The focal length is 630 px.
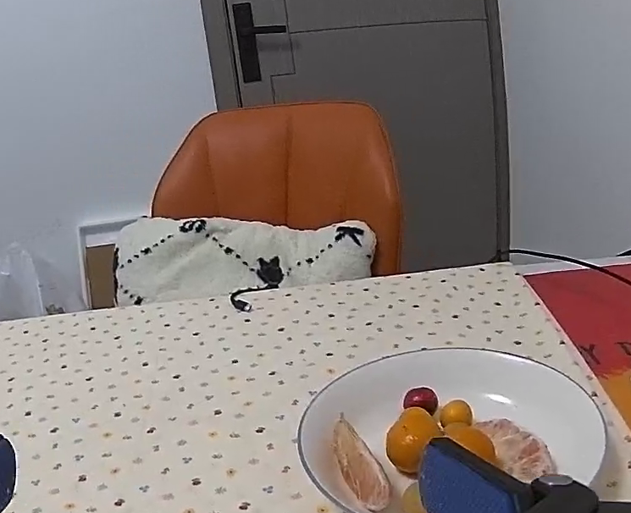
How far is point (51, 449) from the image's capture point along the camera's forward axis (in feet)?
1.501

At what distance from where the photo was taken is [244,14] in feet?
5.691

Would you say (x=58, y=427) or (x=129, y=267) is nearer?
(x=58, y=427)

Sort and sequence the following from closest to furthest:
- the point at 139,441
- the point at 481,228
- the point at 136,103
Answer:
1. the point at 139,441
2. the point at 136,103
3. the point at 481,228

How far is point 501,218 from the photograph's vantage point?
201.0 cm

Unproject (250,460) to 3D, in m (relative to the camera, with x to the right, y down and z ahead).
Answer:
(-0.044, 0.147, 0.436)

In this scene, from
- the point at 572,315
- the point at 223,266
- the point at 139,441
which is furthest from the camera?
the point at 223,266

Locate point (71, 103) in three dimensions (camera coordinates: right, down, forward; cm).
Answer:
(-72.3, -47.2, 177.3)

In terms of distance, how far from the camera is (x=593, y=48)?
4.195 feet

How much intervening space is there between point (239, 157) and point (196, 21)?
789 mm

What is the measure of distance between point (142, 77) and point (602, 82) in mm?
1261

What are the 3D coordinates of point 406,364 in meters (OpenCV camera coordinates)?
(0.071, 0.082, 0.478)

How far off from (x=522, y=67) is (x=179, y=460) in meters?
1.594

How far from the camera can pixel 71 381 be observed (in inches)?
22.08

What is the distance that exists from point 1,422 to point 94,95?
1474 millimetres

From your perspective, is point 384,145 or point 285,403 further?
point 384,145

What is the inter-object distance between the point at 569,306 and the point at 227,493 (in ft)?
1.321

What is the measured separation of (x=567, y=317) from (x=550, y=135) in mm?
1138

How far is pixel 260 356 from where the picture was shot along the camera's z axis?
582mm

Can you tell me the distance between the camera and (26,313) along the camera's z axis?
1.664 metres

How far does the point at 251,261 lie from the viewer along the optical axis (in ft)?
3.447

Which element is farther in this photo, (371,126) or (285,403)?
(371,126)

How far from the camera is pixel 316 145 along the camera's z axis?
3.691 ft
